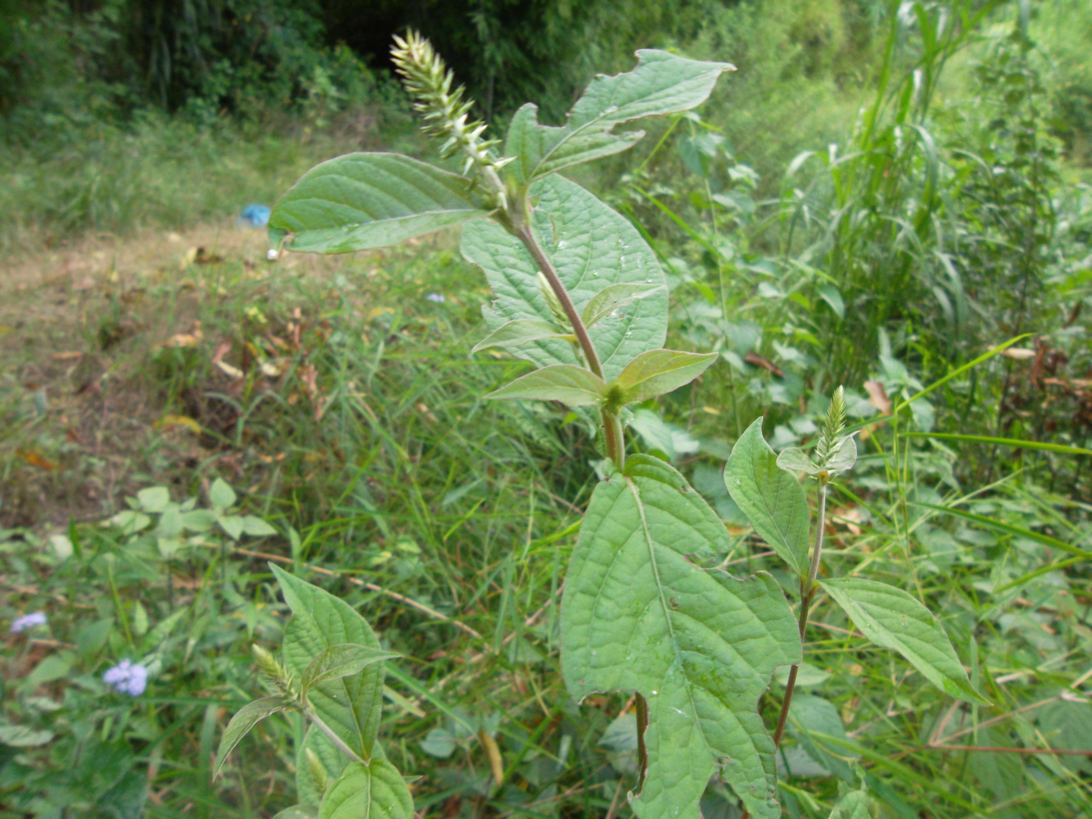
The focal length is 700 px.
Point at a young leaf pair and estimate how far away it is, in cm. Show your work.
Location: (853, 593)
Opposite edges: (737, 442), (977, 702)
Size in the image = √((977 - 737)² + (702 - 442)²) = 354 px
Actual size ≈ 13.3 cm
Depth = focal length · actual size / size in the image = 700 · 13.3 / 354 = 26.3 cm
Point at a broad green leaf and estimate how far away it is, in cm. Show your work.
Location: (607, 113)
Opposite edges: (511, 165), (725, 62)
Size in the image = √((725 - 511)² + (165 - 62)²) = 237 px
Actual size ≈ 7.5 cm
Depth = focal length · actual size / size in the image = 700 · 7.5 / 237 = 22.2 cm
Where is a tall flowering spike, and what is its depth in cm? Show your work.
Location: (442, 103)
Opposite edges: (396, 35), (494, 171)
Size in the image = √((494 - 396)² + (171 - 35)²) = 168 px
Actual size ≈ 4.7 cm
Depth = focal length · actual size / size in the image = 700 · 4.7 / 168 = 19.6 cm
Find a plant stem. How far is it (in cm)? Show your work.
Location: (804, 605)
Opposite edges: (775, 747), (826, 474)
Size in the image = √((826 - 775)² + (747 - 474)²) = 278 px
Actual size ≈ 10.5 cm
Depth = focal length · actual size / size in the image = 700 · 10.5 / 278 = 26.4 cm
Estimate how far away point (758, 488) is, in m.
0.265
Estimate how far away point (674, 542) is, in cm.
22.6
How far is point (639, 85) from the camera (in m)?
0.222
